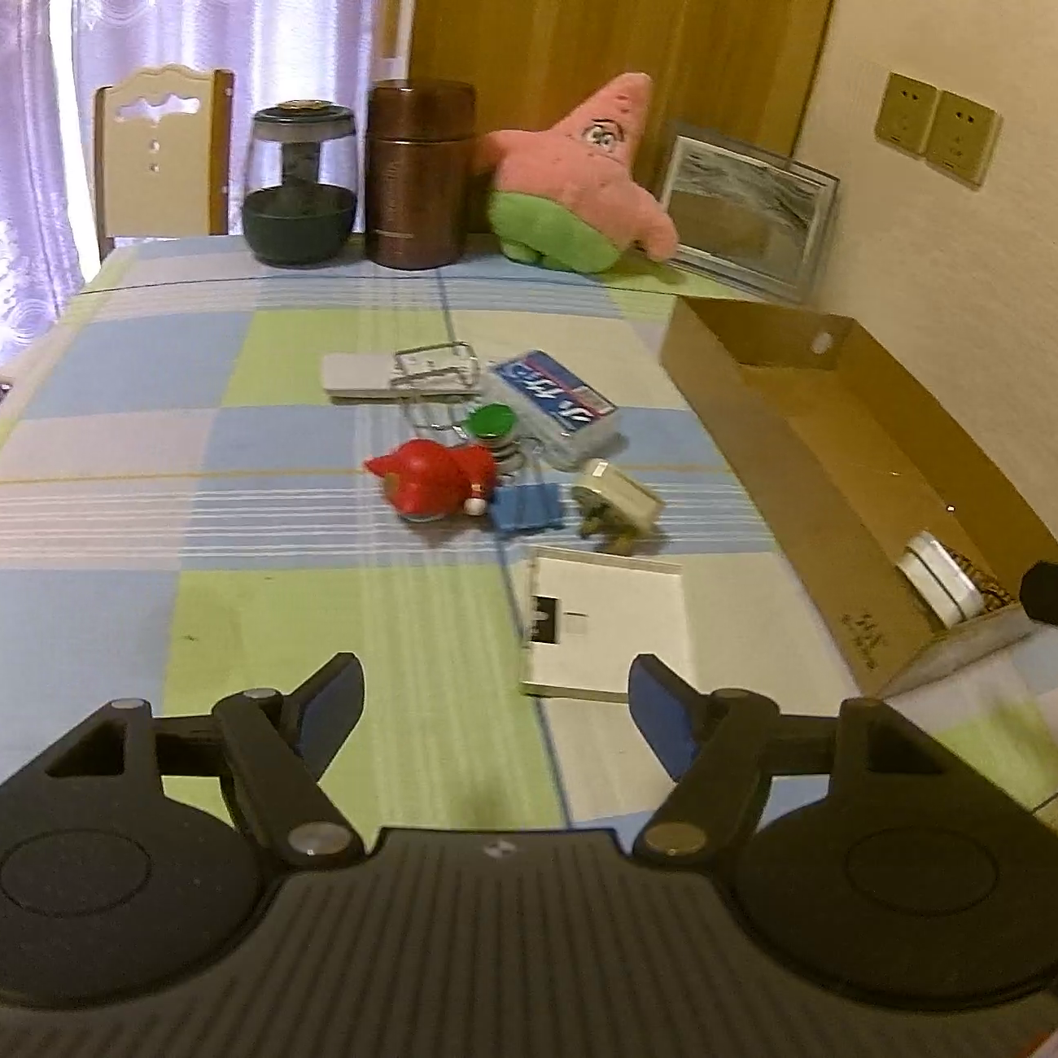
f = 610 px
> For the cardboard box at (851,461) to come early in a sideways sweep across the picture, which side should the sweep start on, left or right?
right
> If a grayscale depth render shows close things white and distant things black, which would be whiter, the Patrick plush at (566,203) or the red toy?
the red toy
> When painting this scene from back to front, would the red toy be painted after the Patrick plush?
yes
> Scanning the photo from top to bottom, which of the red toy or the Patrick plush would you reach first?
the Patrick plush
